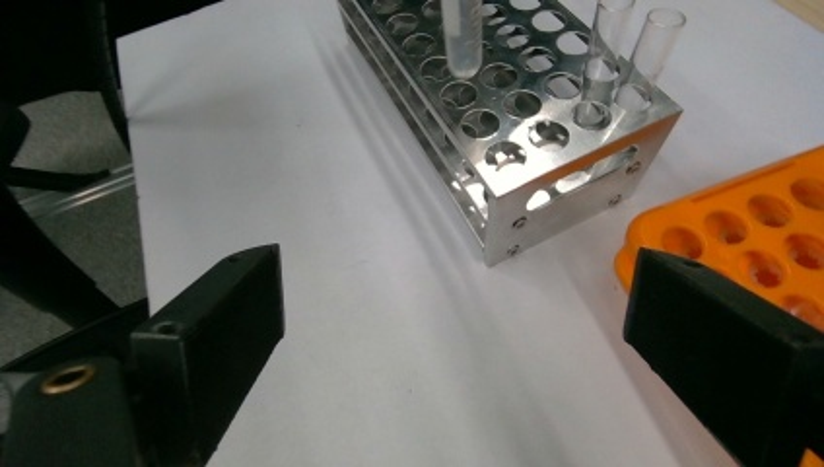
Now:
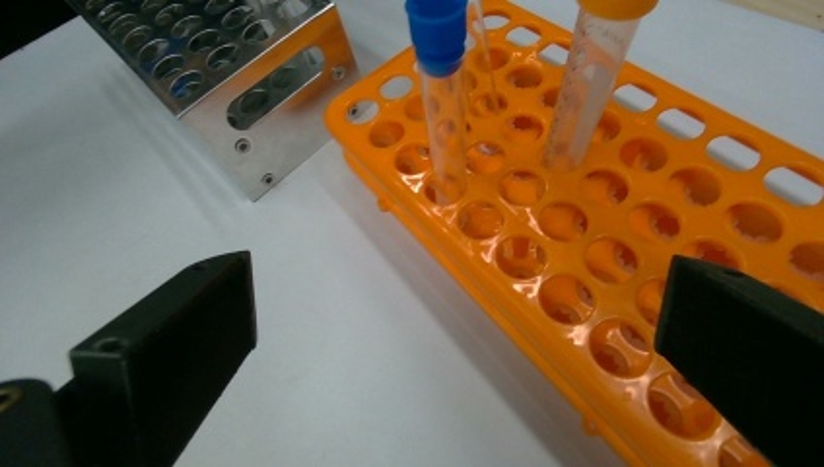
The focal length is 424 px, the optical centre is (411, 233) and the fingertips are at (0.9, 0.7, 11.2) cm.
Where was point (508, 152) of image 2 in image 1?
out of view
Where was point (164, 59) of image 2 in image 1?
[475, 111]
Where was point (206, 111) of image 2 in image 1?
[519, 194]
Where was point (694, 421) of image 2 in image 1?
out of view
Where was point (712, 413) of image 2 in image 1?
out of view
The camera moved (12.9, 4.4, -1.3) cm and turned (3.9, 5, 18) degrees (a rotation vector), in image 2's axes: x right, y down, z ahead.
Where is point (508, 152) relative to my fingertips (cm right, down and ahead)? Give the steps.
In image 1: out of view, so can't triangulate
Depth ≈ 18.2 cm
Right of the camera = (x − centre x) × depth ÷ focal length = (508 − 411) × 18.2 ÷ 424 = 4.2 cm
Down from the camera = (y − centre y) × depth ÷ focal length = (152 − 233) × 18.2 ÷ 424 = -3.5 cm
From the fingertips = (right, down, depth) − fingertips = (4.2, -3.5, 18.2) − (0.9, 0.7, 11.2) = (3.3, -4.2, 7.0) cm
Between the fingers? no
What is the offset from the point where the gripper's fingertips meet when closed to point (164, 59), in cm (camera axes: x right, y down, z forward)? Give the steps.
In image 1: (475, 111)
Lens distortion: small
Corrected for the turn = (475, 111) rotated by (-3.9, -5, -18) degrees = (402, 134)
Shift in x = 402 − 164 = 238 px
Pixels from centre = 402 − 411 = -9 px
Depth = (focal length × move right − pixels from centre × move ahead) ÷ shift = (424 × 12.9 − (-9) × (-1.3)) ÷ 238 = (5469.6 − 11.7) ÷ 238 = 5457.9 ÷ 238 = 22.9 cm
Right of the camera ≈ -13.5 cm
Down from the camera ≈ -9.5 cm
From the fingertips = (right, down, depth) − fingertips = (-13.5, -9.5, 22.9) − (0.9, 0.7, 11.2) = (-14.4, -10.2, 11.7) cm
Between the fingers? no
